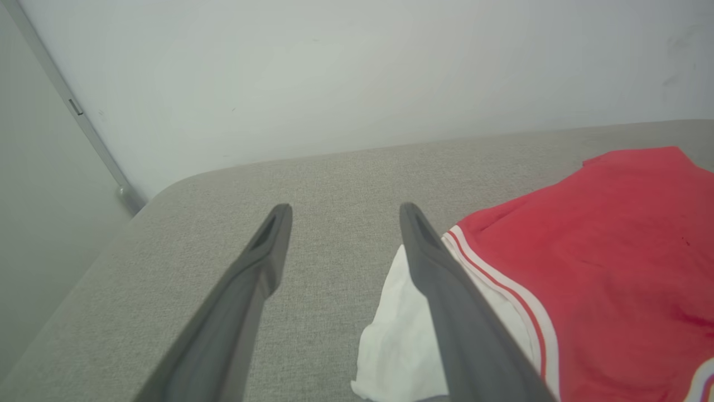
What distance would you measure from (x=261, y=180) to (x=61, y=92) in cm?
53.6

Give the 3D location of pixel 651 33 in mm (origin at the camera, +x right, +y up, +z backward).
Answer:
(663, 356, -560)

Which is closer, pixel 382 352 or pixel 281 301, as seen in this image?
pixel 382 352

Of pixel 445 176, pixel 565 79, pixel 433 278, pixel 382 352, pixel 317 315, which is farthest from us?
pixel 565 79

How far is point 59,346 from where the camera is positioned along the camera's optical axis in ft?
0.754

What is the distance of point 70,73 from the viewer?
545mm

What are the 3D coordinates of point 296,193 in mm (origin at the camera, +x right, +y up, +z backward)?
(-80, -1, -371)

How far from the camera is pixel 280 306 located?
232 mm

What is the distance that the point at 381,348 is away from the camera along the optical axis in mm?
183

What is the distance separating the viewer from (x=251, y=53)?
1.805 ft

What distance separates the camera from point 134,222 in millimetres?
377

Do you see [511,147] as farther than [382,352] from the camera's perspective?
Yes

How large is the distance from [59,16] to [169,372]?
790mm

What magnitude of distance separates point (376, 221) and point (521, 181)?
7.54 inches

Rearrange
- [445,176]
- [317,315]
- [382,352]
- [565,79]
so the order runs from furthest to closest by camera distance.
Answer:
1. [565,79]
2. [445,176]
3. [317,315]
4. [382,352]

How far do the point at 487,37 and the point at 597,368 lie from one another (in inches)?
23.56

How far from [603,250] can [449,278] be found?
0.689ft

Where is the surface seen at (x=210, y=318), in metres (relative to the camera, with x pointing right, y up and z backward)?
(-0.033, -0.029, -0.062)

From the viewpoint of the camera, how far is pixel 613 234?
0.671 ft

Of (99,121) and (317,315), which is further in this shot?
(99,121)

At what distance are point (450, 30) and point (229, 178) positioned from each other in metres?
0.511

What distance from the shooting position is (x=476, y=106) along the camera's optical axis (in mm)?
635

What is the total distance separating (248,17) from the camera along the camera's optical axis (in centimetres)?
51.5
